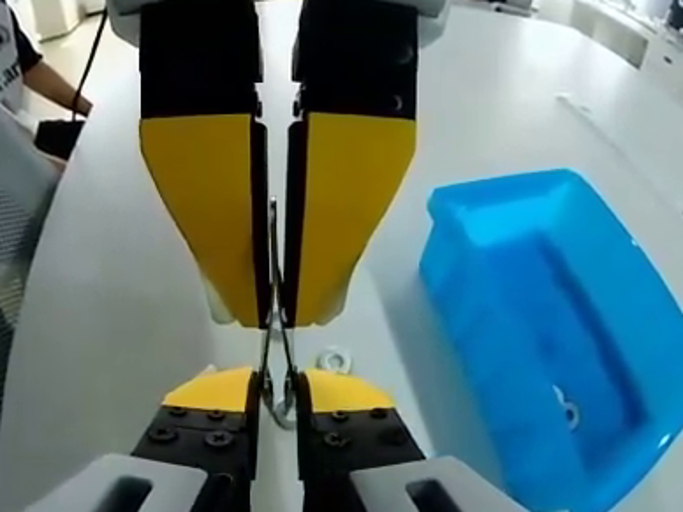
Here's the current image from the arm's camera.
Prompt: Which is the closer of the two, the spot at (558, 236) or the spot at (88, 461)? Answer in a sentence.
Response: It looks like the spot at (88, 461) is nearer.

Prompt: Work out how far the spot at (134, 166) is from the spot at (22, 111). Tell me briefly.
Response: About 26.1 inches.

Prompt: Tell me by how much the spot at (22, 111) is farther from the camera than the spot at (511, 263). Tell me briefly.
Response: by 13.1 inches

